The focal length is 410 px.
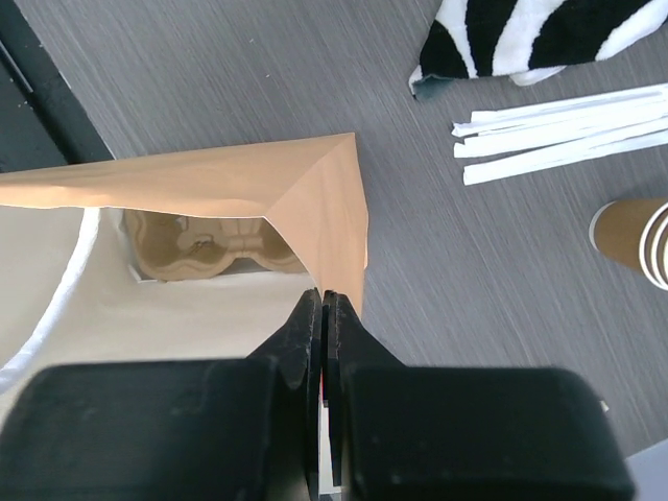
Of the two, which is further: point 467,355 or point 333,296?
point 467,355

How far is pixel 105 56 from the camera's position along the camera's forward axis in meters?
0.383

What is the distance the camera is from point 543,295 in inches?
17.99

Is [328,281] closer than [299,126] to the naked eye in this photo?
Yes

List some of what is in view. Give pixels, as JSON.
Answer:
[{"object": "paper bag", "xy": [209, 180]}]

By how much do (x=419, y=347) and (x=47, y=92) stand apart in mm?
466

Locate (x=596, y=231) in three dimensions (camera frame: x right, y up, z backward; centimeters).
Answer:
(27.7, 2.0, -43.0)

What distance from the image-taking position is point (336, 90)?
40.0 cm

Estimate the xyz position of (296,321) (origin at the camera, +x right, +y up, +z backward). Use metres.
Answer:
(-0.010, -0.019, -0.107)

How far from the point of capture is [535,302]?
0.458 meters

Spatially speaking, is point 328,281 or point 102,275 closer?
point 328,281

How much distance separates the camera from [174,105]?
39.6 centimetres

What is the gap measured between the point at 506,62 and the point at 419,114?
9.0 centimetres

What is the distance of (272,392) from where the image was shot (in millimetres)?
40

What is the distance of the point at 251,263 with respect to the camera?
1.247 ft

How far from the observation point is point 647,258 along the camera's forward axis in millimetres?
349

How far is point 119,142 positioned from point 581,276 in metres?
0.510

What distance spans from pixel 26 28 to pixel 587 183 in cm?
57.6
